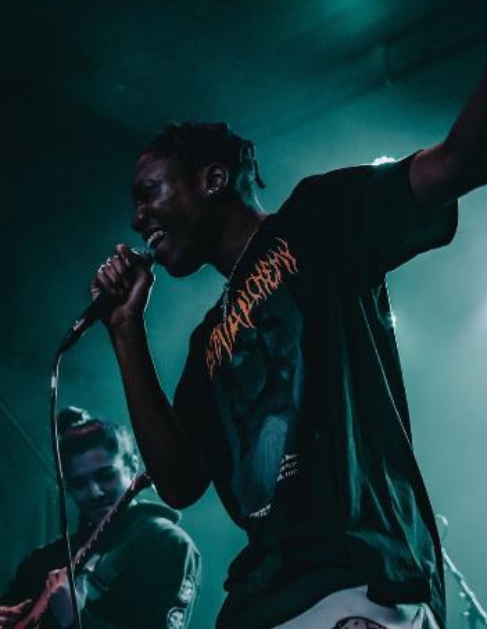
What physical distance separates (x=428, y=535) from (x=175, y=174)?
42.2 inches

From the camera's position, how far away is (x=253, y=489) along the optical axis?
1.88 m

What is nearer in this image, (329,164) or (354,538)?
(354,538)

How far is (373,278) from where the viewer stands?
1.99 meters

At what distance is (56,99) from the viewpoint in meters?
7.16

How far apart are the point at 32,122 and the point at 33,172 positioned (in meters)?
0.39

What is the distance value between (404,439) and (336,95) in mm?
5805

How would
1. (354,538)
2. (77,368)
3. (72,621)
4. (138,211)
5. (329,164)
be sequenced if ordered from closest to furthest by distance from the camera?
1. (354,538)
2. (138,211)
3. (72,621)
4. (77,368)
5. (329,164)

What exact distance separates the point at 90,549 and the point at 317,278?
230 centimetres

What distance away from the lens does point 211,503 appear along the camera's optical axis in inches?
289

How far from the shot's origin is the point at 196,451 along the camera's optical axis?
2.23 meters

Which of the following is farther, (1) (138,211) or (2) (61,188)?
(2) (61,188)

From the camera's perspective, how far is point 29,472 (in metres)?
5.97

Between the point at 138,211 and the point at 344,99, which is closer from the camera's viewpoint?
the point at 138,211

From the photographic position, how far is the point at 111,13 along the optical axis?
6.42m

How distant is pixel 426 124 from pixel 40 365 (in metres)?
3.26

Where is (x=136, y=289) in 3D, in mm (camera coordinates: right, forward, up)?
(-224, 2287, 52)

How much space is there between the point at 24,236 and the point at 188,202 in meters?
4.24

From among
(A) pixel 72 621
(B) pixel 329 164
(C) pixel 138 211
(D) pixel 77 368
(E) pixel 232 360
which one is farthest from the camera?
(B) pixel 329 164

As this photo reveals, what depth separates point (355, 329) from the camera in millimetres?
1951

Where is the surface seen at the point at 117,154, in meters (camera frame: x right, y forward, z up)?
(-0.86, 7.46, 1.09)

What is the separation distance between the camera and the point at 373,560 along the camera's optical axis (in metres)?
1.61

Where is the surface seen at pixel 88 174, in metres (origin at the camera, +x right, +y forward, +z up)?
(-1.02, 7.16, 0.92)
